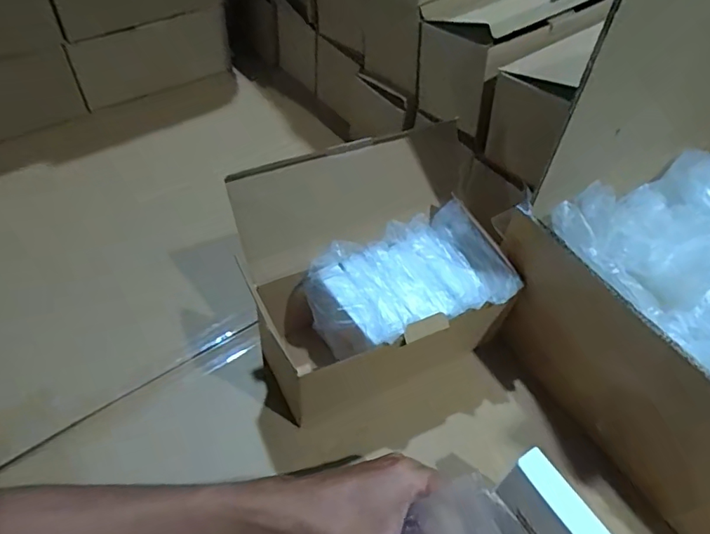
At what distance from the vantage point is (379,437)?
0.447 meters

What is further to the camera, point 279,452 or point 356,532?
point 279,452

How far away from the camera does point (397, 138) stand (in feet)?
1.430

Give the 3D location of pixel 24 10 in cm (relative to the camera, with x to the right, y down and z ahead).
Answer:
(-34.8, -26.9, 53.8)

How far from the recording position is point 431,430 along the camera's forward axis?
450 mm

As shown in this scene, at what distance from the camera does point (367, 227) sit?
51.6 cm

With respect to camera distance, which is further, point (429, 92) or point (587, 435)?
point (429, 92)

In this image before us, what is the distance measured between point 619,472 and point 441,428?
161mm

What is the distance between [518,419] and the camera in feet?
1.526

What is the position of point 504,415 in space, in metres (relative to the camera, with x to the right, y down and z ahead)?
(0.136, 0.135, 0.466)

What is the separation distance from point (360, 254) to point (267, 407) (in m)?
0.157

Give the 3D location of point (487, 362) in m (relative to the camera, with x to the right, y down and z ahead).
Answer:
(0.128, 0.092, 0.497)

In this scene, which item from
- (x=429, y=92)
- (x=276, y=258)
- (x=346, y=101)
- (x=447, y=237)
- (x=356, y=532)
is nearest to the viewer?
(x=356, y=532)

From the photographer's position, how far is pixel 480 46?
48.4cm

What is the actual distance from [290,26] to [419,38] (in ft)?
0.717

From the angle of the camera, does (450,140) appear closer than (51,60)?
Yes

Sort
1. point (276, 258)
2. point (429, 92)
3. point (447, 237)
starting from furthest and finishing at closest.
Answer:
1. point (429, 92)
2. point (447, 237)
3. point (276, 258)

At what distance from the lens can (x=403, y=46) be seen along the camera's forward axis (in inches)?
22.52

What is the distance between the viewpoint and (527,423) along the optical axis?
1.527ft

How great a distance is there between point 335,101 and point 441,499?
25.00 inches

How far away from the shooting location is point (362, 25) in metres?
0.644

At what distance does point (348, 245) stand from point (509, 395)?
0.209 m

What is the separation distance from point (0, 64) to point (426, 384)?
0.583m
